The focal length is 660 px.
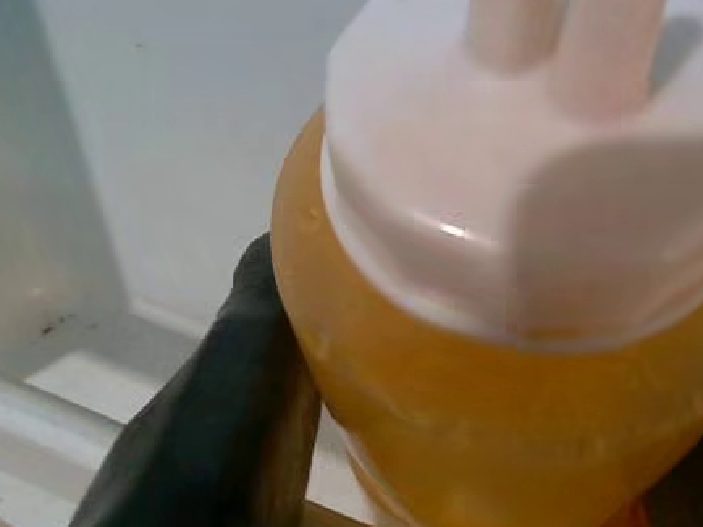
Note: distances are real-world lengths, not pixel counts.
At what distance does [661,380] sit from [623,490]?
0.60 inches

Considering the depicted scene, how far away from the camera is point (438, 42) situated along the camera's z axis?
0.061 m

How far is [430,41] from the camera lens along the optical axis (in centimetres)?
6.1

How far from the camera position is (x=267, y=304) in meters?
0.069

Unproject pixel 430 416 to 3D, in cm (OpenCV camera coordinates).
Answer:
(0.7, 1.4, 5.8)

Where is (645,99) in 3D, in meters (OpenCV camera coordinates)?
(0.026, -0.015, 0.055)

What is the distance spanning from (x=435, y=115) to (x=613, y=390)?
0.029 m

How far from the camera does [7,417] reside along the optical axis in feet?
0.331

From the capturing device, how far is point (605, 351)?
5.7cm

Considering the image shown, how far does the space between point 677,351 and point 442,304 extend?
0.073ft

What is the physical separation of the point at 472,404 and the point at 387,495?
34mm

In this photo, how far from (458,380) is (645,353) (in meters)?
0.017

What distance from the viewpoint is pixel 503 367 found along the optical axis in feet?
0.189

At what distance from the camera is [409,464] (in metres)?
0.068

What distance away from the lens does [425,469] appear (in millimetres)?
66

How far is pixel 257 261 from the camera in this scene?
7.9 cm

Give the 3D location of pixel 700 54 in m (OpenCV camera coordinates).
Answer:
(0.032, -0.019, 0.056)

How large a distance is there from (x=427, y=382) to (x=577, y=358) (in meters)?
0.014
